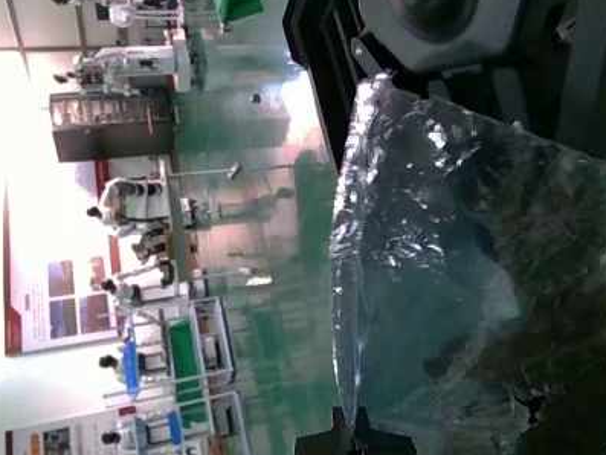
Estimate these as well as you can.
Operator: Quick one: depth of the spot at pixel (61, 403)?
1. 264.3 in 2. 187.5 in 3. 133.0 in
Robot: 1.
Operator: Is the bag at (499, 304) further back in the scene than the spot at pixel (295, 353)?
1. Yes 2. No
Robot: 2.
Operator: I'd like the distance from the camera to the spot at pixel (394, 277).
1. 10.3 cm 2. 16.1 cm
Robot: 2.
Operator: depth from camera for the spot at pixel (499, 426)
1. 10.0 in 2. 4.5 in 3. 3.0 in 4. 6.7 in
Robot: 4.
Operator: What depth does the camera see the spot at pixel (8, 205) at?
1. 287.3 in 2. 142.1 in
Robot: 1.
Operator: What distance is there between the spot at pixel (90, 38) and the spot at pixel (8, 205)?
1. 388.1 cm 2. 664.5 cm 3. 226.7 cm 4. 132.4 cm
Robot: 3.
